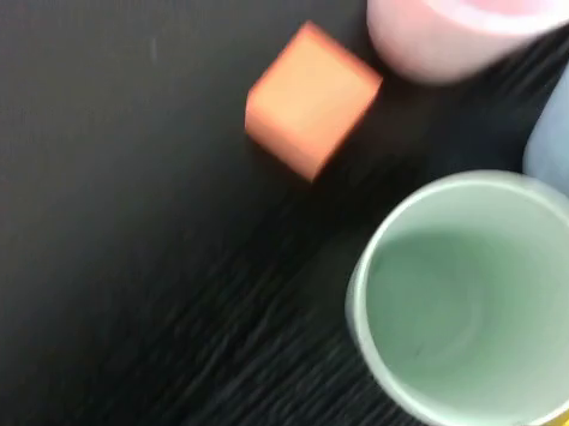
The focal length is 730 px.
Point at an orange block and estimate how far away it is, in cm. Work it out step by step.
Pixel: (315, 93)
Edge pixels: (268, 69), (348, 131)
Size in pixels = sqrt((348 - 268)**2 + (131 - 69)**2) = 101 px
Real size ~ 3.8 cm
Distance from the camera = focal length * real size / size in pixels = 730 * 3.8 / 101 = 27.5 cm
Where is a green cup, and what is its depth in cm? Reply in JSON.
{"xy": [477, 300], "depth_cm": 30.7}
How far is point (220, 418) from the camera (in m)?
0.30
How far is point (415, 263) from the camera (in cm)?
30.9
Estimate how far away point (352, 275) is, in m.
0.31
